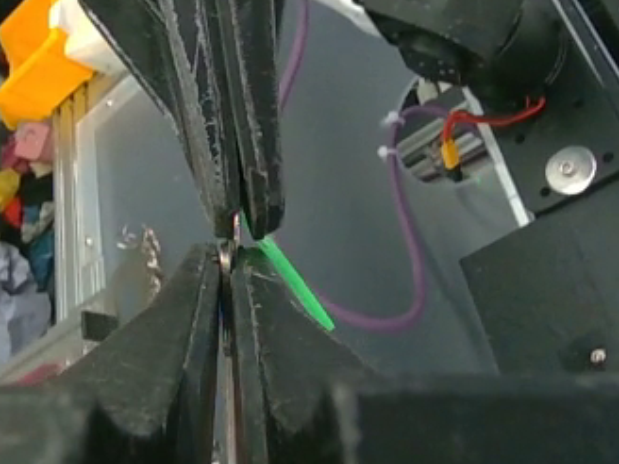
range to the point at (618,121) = 43.7 cm
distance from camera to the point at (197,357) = 9.0 cm
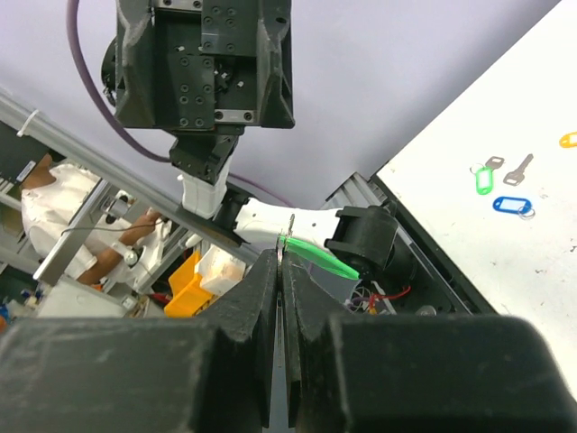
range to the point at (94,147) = 62.8 cm
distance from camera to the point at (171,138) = 64.7 cm
